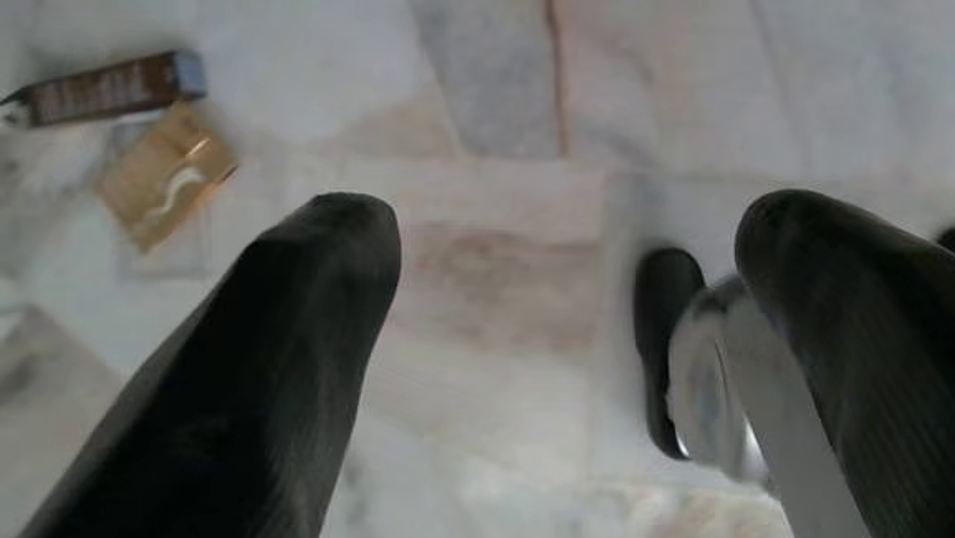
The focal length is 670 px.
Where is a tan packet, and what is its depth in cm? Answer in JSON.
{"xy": [167, 172], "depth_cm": 68.2}
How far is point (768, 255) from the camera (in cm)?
9.4
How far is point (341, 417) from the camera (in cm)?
7.6
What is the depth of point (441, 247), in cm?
68.4
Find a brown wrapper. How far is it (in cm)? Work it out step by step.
Location: (110, 88)
Endpoints: (95, 69), (107, 118)
Span in the image = √((107 - 95)² + (118 - 69)²) = 50 px
True span ≈ 5.2 cm
Distance = focal length × true span / span in the image = 670 × 5.2 / 50 = 69.7 cm
